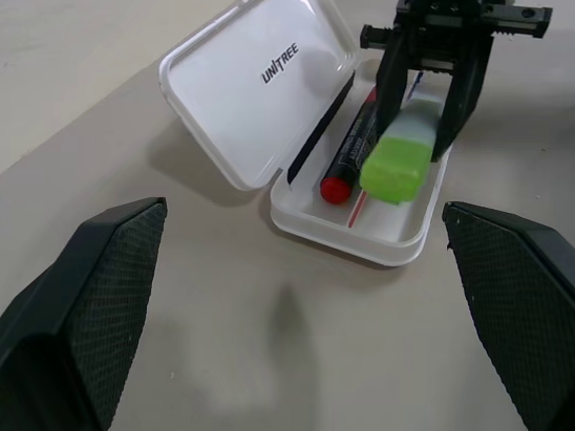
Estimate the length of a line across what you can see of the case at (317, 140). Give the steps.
Real size ≈ 16.9 cm
Endpoints: (224, 12), (406, 263)
Size in the image = √((406 - 224)² + (263 - 12)²) = 310 px
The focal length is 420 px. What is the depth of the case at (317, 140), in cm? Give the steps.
Depth = focal length × real size / size in the image = 420 × 16.9 / 310 = 22.9 cm
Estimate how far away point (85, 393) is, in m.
0.062
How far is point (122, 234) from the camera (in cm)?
7.6
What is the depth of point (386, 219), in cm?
22.9
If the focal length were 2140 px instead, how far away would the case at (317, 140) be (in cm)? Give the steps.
Depth = focal length × real size / size in the image = 2140 × 16.9 / 310 = 116.7 cm
